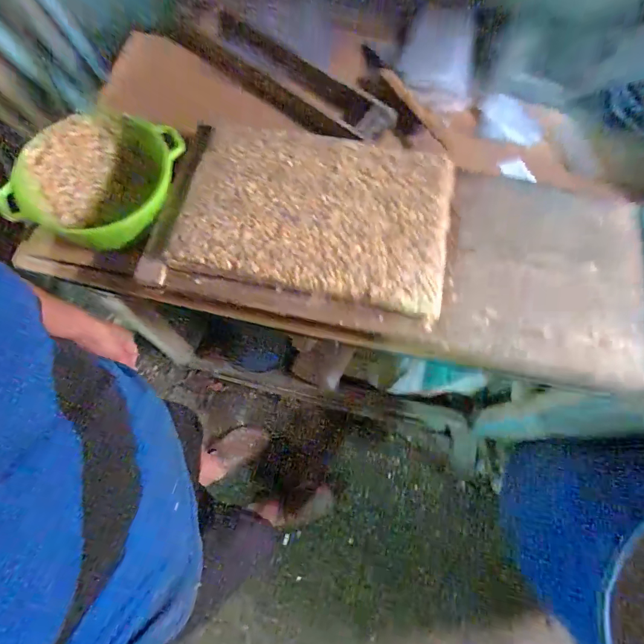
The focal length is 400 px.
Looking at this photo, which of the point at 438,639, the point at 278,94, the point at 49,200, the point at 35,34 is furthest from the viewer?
the point at 438,639

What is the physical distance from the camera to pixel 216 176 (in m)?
0.56

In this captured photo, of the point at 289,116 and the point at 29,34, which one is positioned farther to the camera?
the point at 29,34

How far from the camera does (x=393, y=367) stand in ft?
3.73

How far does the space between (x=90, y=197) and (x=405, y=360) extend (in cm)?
82.3

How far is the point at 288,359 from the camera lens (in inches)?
51.43

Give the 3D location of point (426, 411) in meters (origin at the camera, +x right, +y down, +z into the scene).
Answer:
(0.356, 0.305, 1.346)

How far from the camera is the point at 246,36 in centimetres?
71.4

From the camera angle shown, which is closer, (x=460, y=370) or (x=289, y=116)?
(x=289, y=116)

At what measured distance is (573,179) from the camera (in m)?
0.77

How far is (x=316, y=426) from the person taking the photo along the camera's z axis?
4.284 ft

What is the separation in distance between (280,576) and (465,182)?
123.2 centimetres

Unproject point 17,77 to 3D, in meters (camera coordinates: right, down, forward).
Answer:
(-0.847, -0.681, 1.101)

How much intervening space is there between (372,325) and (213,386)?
2.967ft

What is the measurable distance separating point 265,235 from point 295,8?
50.9 cm

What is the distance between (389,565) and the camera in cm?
124.1

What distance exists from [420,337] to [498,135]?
49.1 centimetres

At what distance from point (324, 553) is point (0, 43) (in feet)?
5.58

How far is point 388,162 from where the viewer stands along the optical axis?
59.0 cm

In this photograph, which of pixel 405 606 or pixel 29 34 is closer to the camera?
pixel 29 34

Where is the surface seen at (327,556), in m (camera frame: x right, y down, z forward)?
(0.016, 0.737, 1.248)

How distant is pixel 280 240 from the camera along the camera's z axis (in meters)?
0.54

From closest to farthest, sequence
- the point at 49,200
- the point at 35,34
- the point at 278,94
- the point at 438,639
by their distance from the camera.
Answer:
1. the point at 49,200
2. the point at 278,94
3. the point at 35,34
4. the point at 438,639
